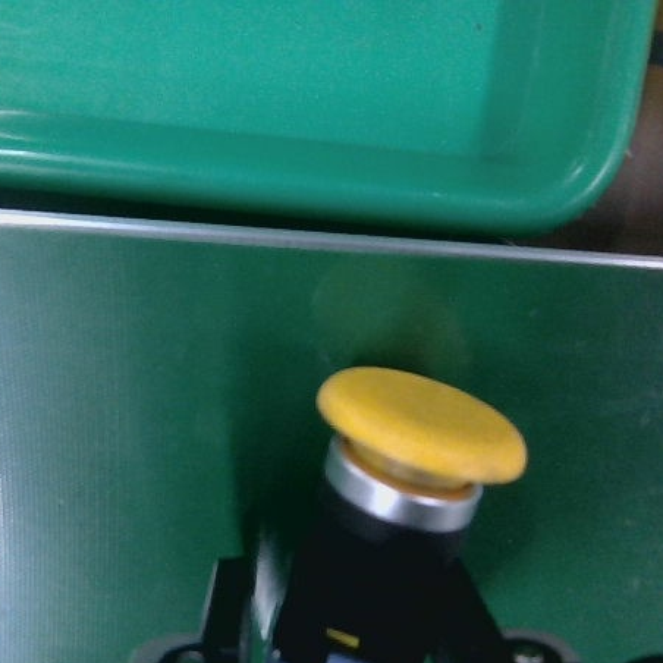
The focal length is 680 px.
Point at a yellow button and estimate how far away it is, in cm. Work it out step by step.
Pixel: (411, 429)
Opposite edges: (317, 397), (523, 470)
Apparent size = sqrt((523 - 317)^2 + (470 - 397)^2) = 219 px
Actual size ≈ 4.0 cm
Depth = focal length * actual size / apparent size = 680 * 4.0 / 219 = 12.4 cm
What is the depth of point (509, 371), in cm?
14.4
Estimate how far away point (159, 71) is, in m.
0.192
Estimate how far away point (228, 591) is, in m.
0.139
